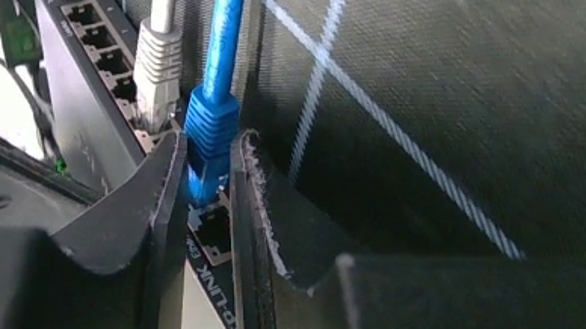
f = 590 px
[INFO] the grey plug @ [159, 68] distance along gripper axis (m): 0.023
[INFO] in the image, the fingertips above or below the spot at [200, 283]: above
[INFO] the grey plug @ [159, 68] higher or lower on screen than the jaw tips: higher
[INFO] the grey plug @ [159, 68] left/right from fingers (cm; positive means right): -1.4
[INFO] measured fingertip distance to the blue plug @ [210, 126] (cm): 1.0
